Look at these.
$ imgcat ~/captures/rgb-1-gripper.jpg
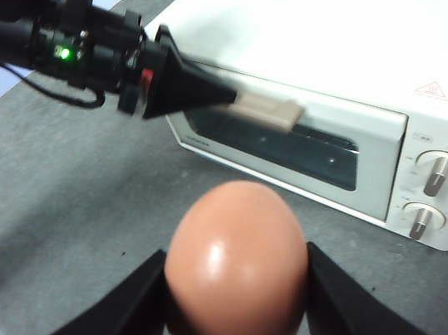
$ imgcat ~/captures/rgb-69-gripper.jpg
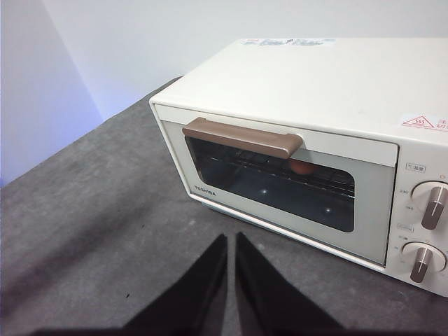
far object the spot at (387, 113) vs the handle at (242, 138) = handle at (242, 138)
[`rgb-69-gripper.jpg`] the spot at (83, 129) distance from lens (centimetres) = 137
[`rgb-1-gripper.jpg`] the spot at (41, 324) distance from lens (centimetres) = 45
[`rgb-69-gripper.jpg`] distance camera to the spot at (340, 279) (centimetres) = 38
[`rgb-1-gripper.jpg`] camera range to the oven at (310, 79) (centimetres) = 31
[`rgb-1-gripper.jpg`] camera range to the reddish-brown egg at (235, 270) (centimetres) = 10
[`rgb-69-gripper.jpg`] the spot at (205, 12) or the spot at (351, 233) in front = spot at (351, 233)
